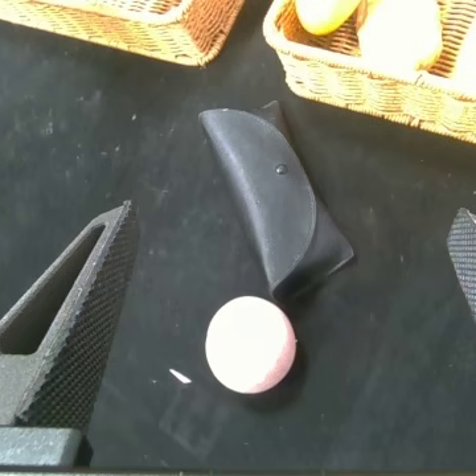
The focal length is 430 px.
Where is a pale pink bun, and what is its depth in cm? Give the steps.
Location: (251, 343)
Edge pixels: (235, 390), (265, 300)
Apparent size = √((265 - 235)² + (390 - 300)²) = 95 px
Physical size ≈ 6.7 cm
Depth = focal length × physical size / apparent size = 430 × 6.7 / 95 = 30.3 cm
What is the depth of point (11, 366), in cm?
7.8
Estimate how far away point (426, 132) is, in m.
0.340
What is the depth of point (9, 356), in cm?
8.1
